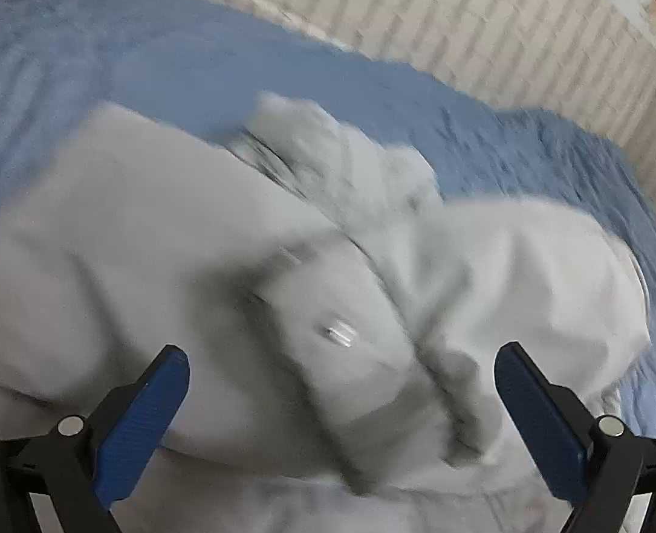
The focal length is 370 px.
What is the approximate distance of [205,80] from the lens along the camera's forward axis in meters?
0.506

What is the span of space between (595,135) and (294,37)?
41.75 inches

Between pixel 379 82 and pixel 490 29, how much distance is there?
0.490m

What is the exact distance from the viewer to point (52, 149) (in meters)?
0.289

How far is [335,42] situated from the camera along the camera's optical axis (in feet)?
3.174

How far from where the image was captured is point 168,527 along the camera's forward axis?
0.362 feet

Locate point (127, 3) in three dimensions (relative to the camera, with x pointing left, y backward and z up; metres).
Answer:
(0.521, -0.669, 0.659)

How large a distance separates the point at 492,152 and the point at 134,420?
80.8 cm

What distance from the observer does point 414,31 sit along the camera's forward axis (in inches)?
36.42

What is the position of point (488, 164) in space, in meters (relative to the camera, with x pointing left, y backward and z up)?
(-0.318, -0.668, 0.201)

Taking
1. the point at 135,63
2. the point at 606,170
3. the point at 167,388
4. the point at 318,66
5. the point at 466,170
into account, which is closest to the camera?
the point at 167,388

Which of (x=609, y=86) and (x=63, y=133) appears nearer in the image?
(x=63, y=133)

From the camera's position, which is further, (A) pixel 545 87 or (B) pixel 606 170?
(A) pixel 545 87

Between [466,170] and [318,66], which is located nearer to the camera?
[466,170]

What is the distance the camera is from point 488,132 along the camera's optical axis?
2.663 feet

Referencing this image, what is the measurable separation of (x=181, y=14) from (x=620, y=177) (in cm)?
133.2

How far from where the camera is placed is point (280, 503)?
13.3 centimetres

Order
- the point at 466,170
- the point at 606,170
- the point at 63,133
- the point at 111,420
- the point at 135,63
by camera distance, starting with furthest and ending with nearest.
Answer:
1. the point at 606,170
2. the point at 466,170
3. the point at 135,63
4. the point at 63,133
5. the point at 111,420

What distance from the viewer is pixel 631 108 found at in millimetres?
965

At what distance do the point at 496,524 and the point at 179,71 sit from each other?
2.170 ft

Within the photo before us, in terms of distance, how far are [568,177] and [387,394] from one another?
3.184 feet

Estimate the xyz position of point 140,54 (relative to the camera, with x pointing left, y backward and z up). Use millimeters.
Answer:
(327, -504, 359)

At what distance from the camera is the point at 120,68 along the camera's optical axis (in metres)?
0.446
